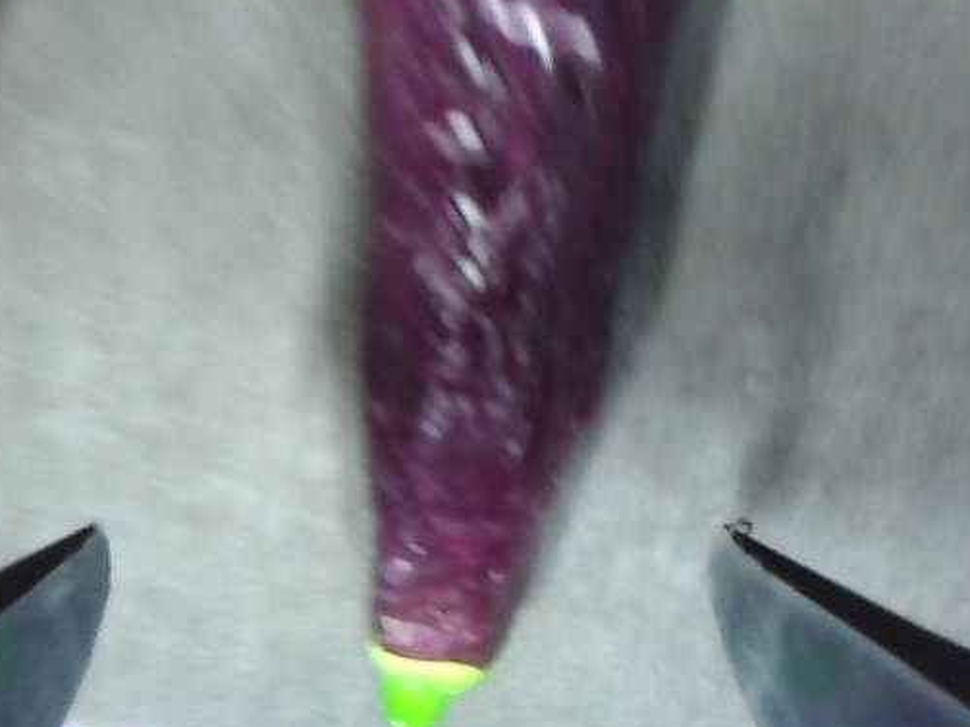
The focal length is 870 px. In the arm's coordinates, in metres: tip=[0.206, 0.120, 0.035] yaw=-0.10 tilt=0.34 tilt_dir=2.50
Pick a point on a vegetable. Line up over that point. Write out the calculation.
Vegetable: pixel (515, 33)
Going straight down, the gripper lands at: (420, 542)
Error right in the picture ≈ 0.015 m
Error up in the picture ≈ 0.072 m
Picture right, in the arm's axes = (cos(yaw), sin(yaw)) = (cos(-0.10), sin(-0.10)) = (0.995, -0.100)
Picture up, in the arm's axes = (-sin(yaw), cos(yaw)) = (0.100, 0.995)
Move = error right × picture right + error up × picture up = 0.015 × (0.995, -0.100) + 0.072 × (0.100, 0.995) = (0.022, 0.070) m
Goal = tip + move = (0.206, 0.120) + (0.022, 0.070) = (0.228, 0.190) m
Length of the move = √(0.022² + 0.070²) = 0.073 m
Lined up already (within 0.02 m)? 0.073 ≥ 0.02, so no
